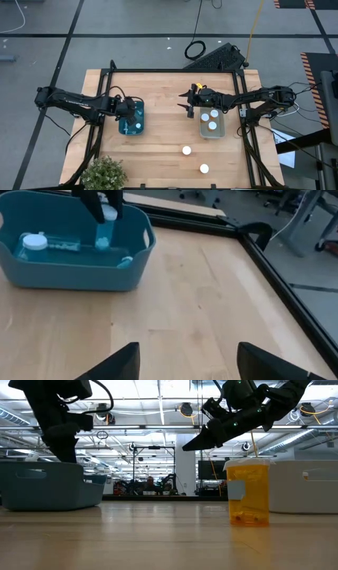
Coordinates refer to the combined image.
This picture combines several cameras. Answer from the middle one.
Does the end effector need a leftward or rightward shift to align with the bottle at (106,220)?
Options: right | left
left
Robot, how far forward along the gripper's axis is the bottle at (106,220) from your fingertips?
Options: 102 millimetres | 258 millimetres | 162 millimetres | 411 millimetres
258 millimetres
